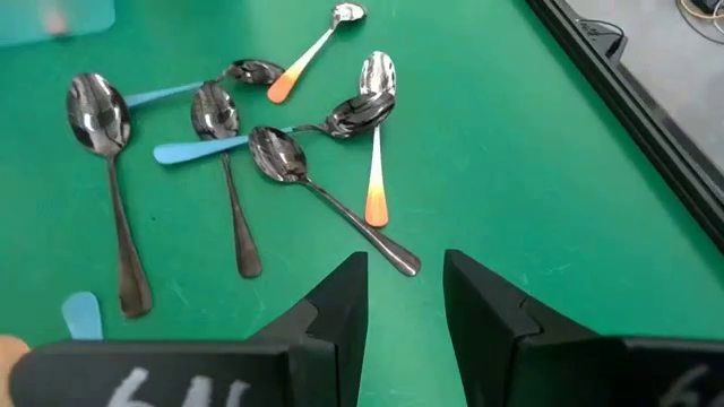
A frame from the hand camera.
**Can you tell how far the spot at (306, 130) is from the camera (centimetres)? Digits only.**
32.8

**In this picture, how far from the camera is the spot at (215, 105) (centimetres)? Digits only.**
30.8

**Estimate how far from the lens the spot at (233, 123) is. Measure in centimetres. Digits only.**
31.2

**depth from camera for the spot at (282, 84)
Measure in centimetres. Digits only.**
34.1

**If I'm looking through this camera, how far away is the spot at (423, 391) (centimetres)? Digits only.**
24.4

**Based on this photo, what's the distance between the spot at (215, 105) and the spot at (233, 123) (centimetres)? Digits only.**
2.1

